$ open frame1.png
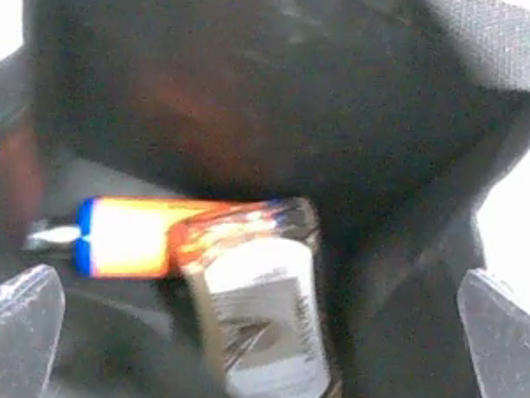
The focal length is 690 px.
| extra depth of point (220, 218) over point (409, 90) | 124 millimeters |
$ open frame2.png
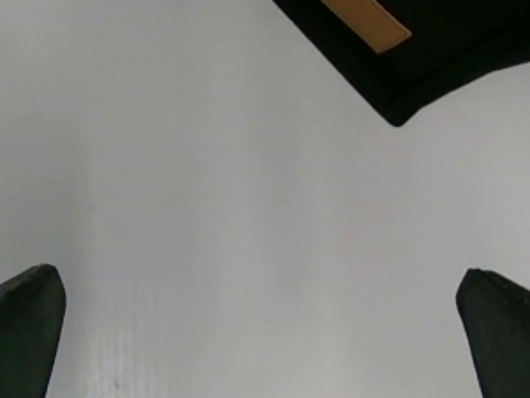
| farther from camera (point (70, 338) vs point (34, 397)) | point (70, 338) |
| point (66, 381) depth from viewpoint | 311 millimeters |
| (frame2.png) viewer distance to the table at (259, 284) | 358 millimeters |
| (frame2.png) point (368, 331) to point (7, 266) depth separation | 71 millimeters |
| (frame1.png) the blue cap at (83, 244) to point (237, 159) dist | 120 millimeters |
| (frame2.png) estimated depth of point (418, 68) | 380 millimeters |
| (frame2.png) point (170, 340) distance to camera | 334 millimeters |
